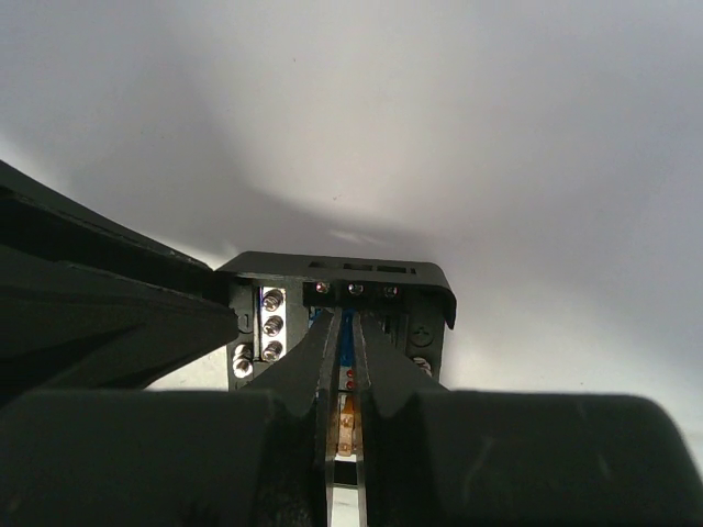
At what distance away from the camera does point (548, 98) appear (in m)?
0.155

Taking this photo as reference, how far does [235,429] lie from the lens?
37 millimetres

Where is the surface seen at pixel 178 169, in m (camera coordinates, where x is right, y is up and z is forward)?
(-0.072, 0.039, 0.175)

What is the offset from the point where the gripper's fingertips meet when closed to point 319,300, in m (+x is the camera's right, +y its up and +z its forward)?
(-0.007, 0.006, 0.007)

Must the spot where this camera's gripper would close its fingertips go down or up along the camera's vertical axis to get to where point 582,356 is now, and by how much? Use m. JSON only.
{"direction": "down", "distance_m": 0.020}

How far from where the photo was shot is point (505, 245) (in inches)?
6.70

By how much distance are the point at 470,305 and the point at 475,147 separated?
0.063 meters

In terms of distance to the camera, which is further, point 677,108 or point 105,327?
point 677,108

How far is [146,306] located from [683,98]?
191 mm

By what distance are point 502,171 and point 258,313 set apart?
0.347 ft

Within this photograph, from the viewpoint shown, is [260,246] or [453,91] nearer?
[453,91]

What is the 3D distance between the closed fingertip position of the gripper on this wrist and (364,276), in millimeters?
17

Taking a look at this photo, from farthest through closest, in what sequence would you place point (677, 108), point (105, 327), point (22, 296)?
point (677, 108) → point (105, 327) → point (22, 296)

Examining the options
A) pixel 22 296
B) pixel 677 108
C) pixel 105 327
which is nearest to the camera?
pixel 22 296

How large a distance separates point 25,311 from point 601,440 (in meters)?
0.114

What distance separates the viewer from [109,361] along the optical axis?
0.121 meters

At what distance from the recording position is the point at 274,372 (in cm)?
8.8

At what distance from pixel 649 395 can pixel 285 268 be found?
0.162 m

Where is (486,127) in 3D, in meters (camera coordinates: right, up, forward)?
(0.049, 0.051, 0.159)

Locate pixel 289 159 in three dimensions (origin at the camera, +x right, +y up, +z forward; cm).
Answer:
(-2.6, 4.2, 17.0)

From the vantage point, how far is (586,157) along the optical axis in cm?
15.9

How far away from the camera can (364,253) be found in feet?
0.580

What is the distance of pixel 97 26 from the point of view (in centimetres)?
16.3

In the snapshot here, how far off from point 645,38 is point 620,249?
0.075m

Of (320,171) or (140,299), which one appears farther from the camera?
(320,171)

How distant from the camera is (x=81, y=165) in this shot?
179 millimetres

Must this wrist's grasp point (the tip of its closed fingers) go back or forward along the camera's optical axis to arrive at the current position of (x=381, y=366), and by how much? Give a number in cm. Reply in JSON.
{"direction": "back", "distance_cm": 5.6}
